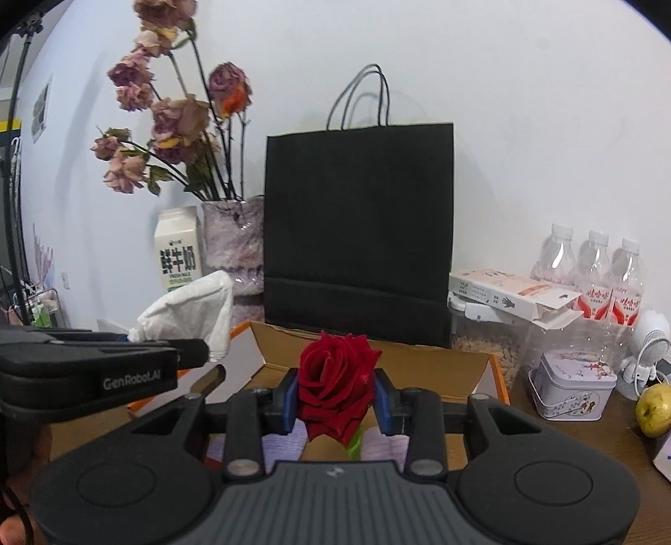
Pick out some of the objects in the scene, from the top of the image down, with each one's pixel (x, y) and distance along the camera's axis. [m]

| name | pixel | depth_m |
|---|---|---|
| black paper bag | [358, 225] | 0.362 |
| white milk carton | [177, 237] | 0.435 |
| clear plastic bottle | [555, 264] | 0.345 |
| clear plastic bottle | [592, 274] | 0.331 |
| clear plastic jar | [476, 327] | 0.354 |
| orange cardboard box | [259, 354] | 0.438 |
| white metal tin | [567, 385] | 0.283 |

